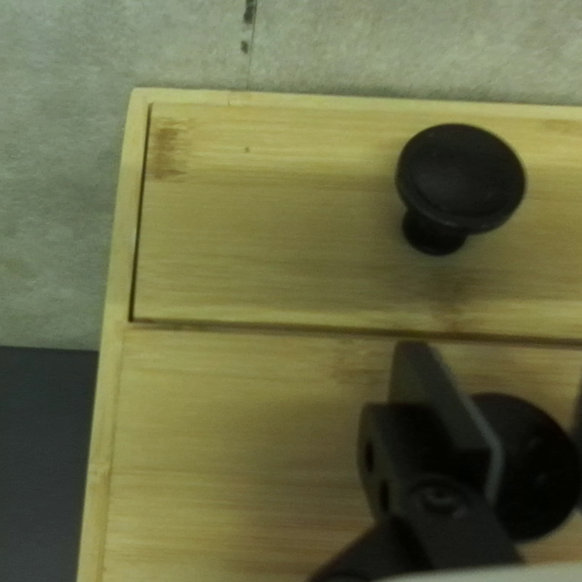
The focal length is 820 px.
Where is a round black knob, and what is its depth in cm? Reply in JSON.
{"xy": [457, 178], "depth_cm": 19.2}
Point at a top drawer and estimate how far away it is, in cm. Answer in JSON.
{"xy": [272, 247], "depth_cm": 20.8}
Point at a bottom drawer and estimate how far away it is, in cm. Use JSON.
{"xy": [226, 496], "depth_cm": 18.2}
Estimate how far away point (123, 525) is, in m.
0.180
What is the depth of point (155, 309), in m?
0.201
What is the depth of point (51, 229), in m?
0.318
